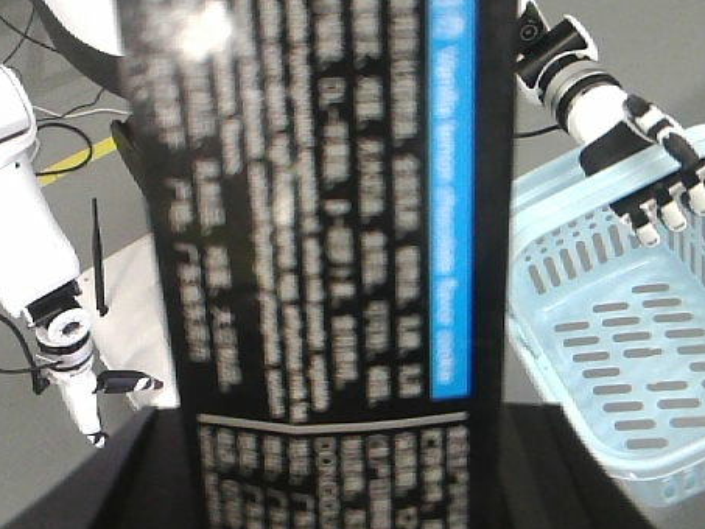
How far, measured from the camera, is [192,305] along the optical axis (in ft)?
0.251

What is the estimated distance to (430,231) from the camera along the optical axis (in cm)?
7.1

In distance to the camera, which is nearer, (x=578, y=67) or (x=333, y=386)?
(x=333, y=386)

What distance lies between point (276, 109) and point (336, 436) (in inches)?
1.33

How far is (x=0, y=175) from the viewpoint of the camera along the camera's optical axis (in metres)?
0.738

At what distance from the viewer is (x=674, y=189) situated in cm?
60.2

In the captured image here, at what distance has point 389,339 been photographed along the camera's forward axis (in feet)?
0.244

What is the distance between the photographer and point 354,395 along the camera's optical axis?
7.7 centimetres

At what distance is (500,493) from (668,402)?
0.977m

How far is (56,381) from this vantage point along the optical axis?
0.967 meters

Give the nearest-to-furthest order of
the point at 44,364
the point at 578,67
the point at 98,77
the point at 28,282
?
the point at 578,67
the point at 98,77
the point at 28,282
the point at 44,364

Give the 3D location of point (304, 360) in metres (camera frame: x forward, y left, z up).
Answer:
(0.076, 0.005, -0.009)

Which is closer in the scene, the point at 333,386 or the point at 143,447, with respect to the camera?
the point at 333,386

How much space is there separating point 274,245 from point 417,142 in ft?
0.054

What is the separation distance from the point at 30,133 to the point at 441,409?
752 millimetres

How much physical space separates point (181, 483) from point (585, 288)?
1.014 metres

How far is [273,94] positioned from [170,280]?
0.022 m

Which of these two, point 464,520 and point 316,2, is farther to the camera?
point 464,520

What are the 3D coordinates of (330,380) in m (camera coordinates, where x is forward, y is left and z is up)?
(0.076, 0.002, -0.012)

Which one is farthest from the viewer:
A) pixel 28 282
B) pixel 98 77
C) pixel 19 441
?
pixel 19 441

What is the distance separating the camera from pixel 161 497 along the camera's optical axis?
9.4 cm

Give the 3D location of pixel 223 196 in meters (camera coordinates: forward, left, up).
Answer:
(0.072, 0.012, 0.006)

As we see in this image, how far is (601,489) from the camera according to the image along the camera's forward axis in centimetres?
9.2
